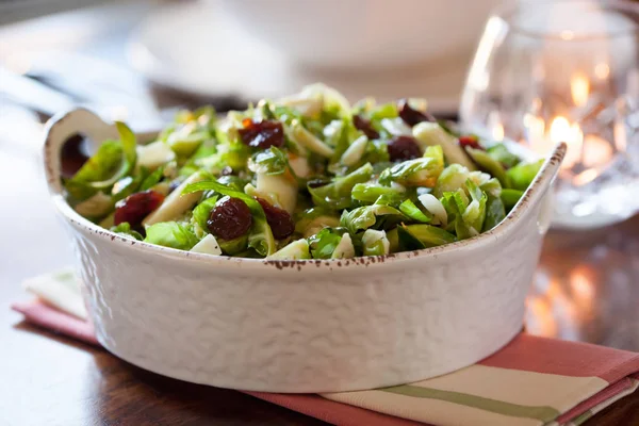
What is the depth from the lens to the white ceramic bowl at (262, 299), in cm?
49.8
